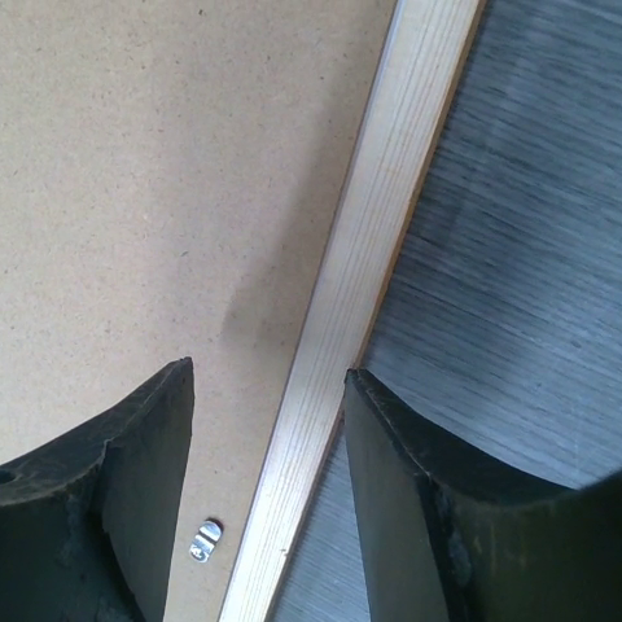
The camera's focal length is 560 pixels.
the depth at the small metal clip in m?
0.204m.
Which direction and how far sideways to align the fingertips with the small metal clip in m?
0.021m to the left.
